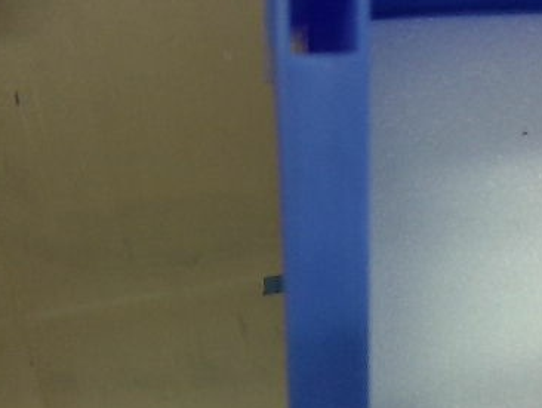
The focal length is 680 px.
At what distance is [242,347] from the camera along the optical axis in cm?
36.9

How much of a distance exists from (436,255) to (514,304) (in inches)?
2.07

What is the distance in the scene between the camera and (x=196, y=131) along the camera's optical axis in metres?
0.35

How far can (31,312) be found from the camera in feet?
1.20

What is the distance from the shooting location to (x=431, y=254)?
0.36 meters

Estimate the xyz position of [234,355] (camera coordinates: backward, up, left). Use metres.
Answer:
(-0.370, -0.083, 0.020)

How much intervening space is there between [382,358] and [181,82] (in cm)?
17.9

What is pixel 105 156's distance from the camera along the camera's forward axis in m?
0.35

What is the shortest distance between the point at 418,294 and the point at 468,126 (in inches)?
3.57

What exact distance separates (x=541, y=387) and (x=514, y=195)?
11.3 centimetres

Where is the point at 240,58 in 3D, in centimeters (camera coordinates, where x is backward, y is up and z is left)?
(-34.0, 7.0, 1.5)

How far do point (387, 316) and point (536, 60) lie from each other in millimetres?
149

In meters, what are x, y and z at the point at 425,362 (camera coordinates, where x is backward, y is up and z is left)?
(-0.368, -0.087, -0.085)

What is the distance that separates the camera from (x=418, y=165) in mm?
346

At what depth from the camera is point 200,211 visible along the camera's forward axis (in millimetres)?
355

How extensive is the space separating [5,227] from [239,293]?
124 mm

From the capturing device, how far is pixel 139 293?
14.29 inches

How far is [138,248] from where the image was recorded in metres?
0.36
